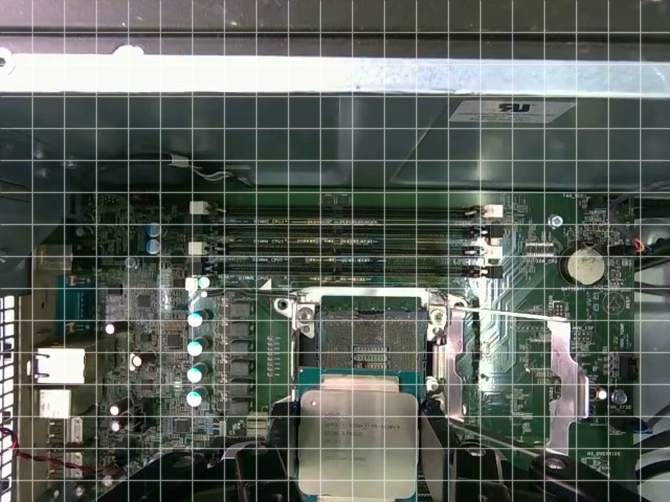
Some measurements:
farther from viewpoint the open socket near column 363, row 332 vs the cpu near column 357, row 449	The open socket
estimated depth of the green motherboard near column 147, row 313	0.222 metres
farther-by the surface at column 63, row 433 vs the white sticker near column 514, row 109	0.095 metres
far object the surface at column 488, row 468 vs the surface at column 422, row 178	The surface at column 422, row 178
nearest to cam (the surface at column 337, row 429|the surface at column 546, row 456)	The surface at column 546, row 456
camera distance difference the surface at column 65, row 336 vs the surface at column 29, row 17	0.137 metres
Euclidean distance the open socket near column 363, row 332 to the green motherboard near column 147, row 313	0.117 metres
